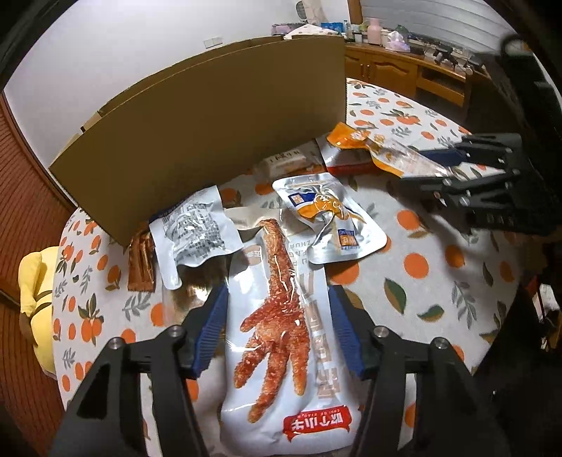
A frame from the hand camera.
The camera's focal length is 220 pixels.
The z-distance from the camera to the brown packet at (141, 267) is 6.0 inches.
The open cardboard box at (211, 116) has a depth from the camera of 6.0 inches.
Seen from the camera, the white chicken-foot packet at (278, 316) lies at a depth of 4.3 inches.
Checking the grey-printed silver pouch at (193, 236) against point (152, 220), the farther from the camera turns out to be point (152, 220).
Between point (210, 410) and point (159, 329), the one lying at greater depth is point (159, 329).
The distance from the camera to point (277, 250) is 5.3 inches.
